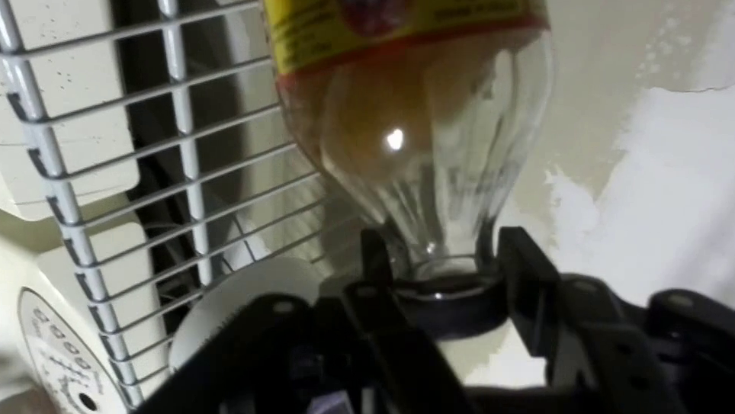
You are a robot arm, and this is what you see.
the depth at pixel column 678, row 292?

0.12 m

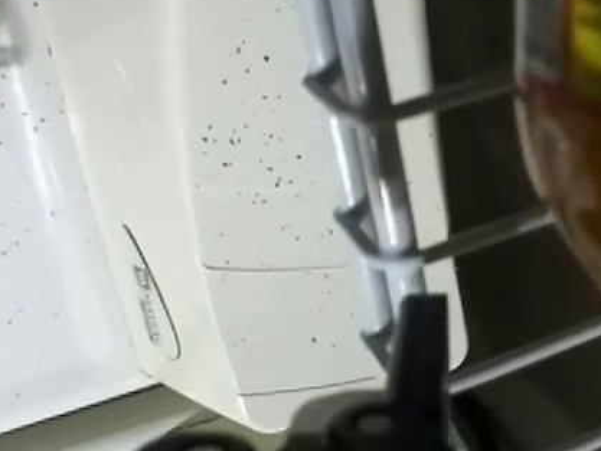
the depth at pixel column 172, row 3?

0.37 m

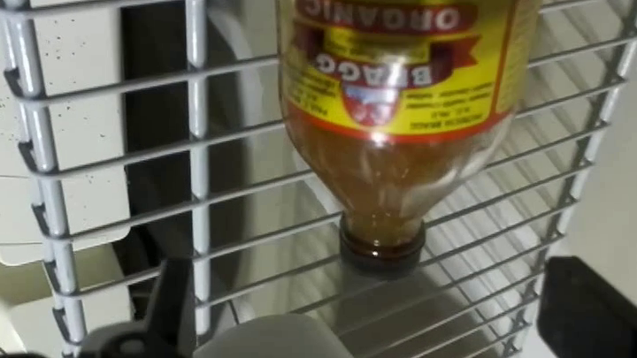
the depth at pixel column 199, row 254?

0.24 m

